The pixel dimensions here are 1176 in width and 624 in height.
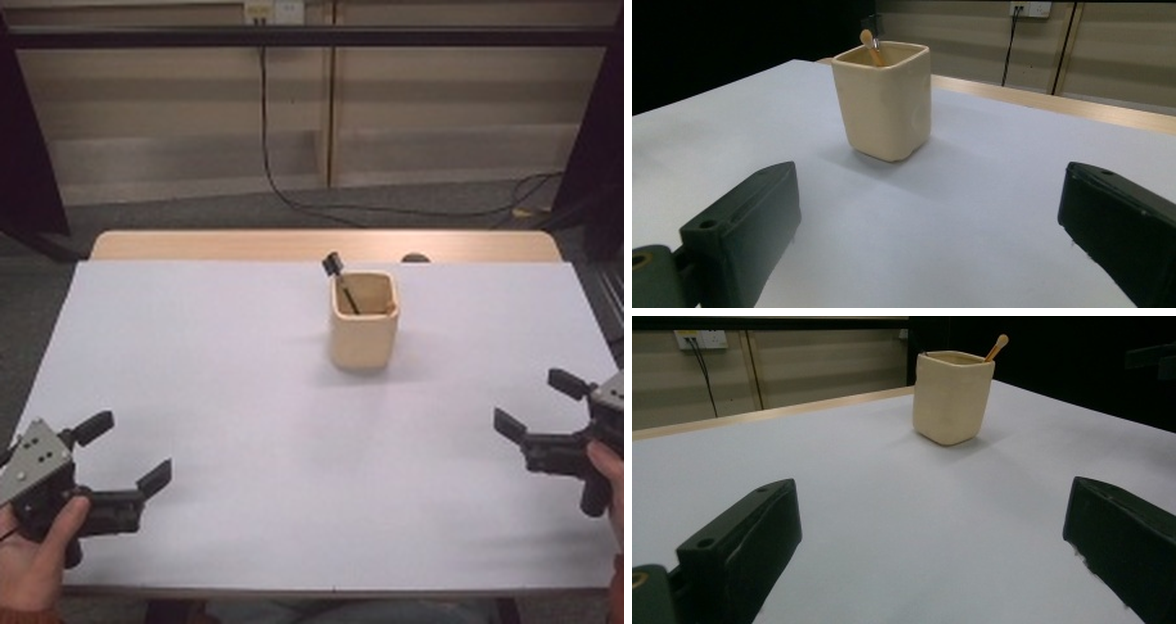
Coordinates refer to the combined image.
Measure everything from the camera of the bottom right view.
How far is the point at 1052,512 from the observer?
0.914 ft

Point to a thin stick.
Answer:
(998, 347)

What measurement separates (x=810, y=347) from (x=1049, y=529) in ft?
4.908

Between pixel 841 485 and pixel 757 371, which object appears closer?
pixel 841 485

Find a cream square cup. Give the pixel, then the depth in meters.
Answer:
(950,396), 0.339 meters

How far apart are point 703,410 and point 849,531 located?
53.17 inches

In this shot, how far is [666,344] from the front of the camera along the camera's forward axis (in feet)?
3.489

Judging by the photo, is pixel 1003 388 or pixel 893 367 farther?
pixel 893 367

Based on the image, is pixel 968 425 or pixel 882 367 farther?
pixel 882 367

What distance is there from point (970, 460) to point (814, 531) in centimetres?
21.2

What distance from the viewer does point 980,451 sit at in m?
0.380

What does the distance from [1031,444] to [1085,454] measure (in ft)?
0.241

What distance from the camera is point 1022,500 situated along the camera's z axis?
0.293m

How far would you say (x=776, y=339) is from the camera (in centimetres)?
132.0

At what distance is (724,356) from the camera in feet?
3.968

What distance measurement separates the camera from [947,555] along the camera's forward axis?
22.3cm

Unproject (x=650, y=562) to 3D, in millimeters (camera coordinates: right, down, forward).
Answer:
(-180, 67, 197)

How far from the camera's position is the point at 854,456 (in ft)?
1.129

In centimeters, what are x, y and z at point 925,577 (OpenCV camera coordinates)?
(1.6, 7.9, 20.4)
